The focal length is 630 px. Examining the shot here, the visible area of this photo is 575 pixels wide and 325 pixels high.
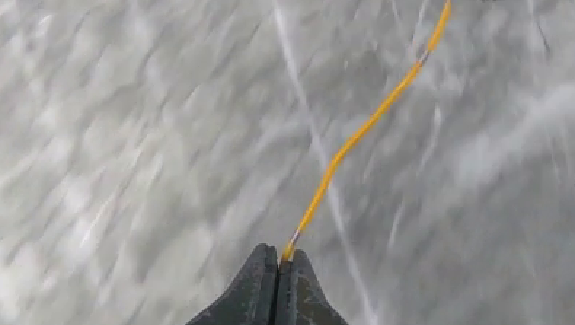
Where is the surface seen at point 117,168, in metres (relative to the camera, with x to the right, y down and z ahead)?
(-0.051, 0.002, 0.190)

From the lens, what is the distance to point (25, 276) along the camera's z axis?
0.192 meters

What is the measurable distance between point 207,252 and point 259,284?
0.269 ft

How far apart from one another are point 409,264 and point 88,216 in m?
0.100

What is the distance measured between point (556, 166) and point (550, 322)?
5.1 cm

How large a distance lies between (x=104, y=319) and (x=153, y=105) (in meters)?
0.068

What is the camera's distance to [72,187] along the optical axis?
190mm

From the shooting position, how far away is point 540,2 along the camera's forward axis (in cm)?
18.9

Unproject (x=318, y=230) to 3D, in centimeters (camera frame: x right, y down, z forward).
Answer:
(1.0, 2.1, 19.4)

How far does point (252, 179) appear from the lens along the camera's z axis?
0.629 feet

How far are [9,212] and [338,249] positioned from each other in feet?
0.328

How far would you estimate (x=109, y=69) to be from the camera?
0.187 meters

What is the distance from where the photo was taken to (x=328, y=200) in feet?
0.634

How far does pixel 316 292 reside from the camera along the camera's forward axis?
111mm

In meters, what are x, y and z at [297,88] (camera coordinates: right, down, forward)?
(0.003, -0.022, 0.189)

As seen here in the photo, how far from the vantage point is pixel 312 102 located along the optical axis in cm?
19.0

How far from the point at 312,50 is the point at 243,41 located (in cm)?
2.0

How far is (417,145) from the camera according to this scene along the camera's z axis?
19.3cm
